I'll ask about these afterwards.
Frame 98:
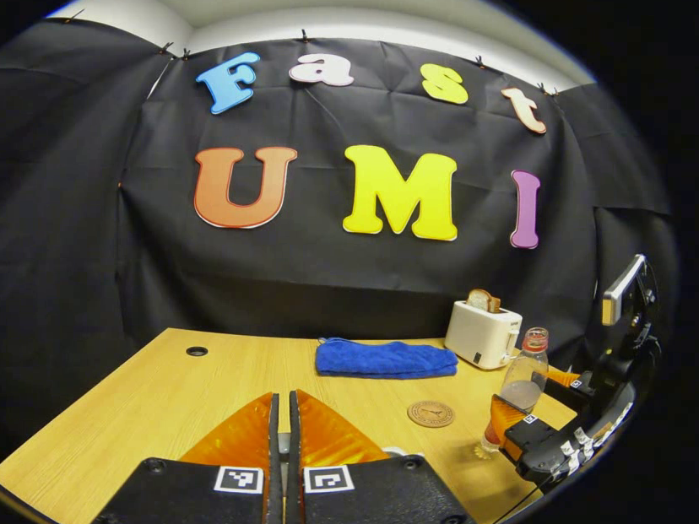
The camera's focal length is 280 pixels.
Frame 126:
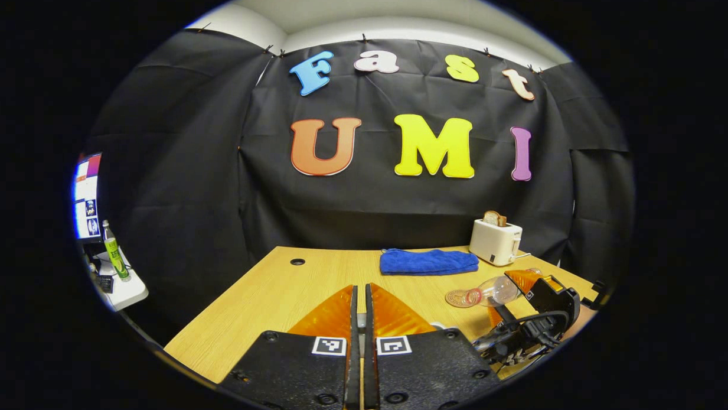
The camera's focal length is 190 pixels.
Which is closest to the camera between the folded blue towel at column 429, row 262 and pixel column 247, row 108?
The folded blue towel at column 429, row 262.
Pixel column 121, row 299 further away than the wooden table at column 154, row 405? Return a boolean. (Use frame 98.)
True
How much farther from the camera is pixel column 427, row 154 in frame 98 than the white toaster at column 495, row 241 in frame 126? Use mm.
213 millimetres.
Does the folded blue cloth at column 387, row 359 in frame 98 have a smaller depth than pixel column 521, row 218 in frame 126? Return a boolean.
True
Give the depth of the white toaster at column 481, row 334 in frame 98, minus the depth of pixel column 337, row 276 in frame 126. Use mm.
90 millimetres.
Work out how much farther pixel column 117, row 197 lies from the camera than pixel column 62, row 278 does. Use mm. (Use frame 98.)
190 millimetres.
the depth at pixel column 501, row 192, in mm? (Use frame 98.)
775 millimetres.
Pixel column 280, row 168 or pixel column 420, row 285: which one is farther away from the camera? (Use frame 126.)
Pixel column 280, row 168.
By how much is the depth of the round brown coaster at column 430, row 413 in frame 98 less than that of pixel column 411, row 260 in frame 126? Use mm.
196 millimetres.
